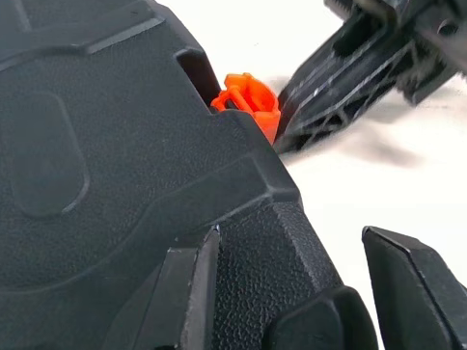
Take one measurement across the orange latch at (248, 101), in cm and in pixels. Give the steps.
Physical size ≈ 2.5 cm
Endpoints: (225, 87), (279, 121)
Size in pixels = √((279 - 225)² + (121 - 87)²) = 64 px
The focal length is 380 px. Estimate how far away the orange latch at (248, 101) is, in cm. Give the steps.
Distance from the camera = focal length × physical size / size in pixels = 380 × 2.5 / 64 = 14.8 cm
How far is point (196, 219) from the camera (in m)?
0.114
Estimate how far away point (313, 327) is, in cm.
9.7
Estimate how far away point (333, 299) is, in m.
0.098
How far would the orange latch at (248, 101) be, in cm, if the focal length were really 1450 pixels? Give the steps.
Distance from the camera = focal length × physical size / size in pixels = 1450 × 2.5 / 64 = 56.6 cm
